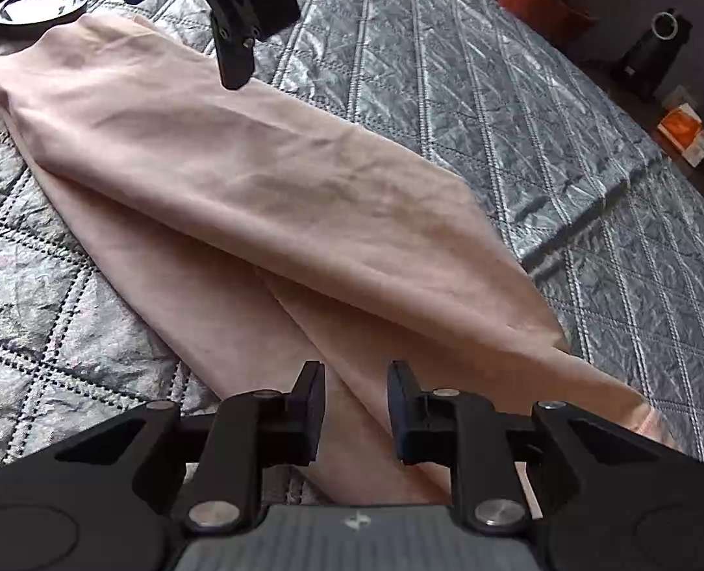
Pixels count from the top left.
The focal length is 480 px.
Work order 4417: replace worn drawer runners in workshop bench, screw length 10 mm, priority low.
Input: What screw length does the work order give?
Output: The work order gives a screw length of 10 mm.
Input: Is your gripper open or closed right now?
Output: My gripper is open, with a gap between its two fingers.
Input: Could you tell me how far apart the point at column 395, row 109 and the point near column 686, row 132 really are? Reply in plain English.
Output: ~1024 millimetres
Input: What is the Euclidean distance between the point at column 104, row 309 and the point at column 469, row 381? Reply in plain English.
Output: approx 140 millimetres
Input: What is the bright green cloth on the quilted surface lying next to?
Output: The cloth on the quilted surface is pale pink, not bright green.
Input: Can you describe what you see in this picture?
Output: A pale pink piece of fabric lies loosely folded on a silver-grey quilted surface, with a black gripper in front of it and a few items in the background.
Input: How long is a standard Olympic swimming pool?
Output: A standard Olympic swimming pool is 50 metres long.
